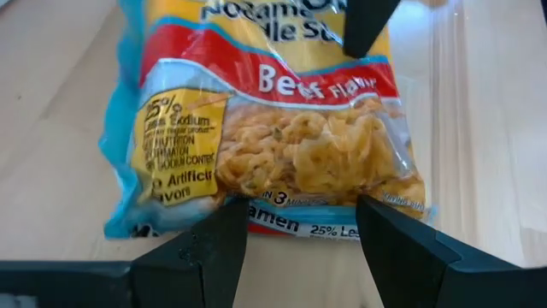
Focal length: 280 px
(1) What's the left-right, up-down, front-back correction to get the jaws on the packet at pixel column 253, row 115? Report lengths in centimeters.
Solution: 1.8 to the left, 3.6 up and 0.1 back
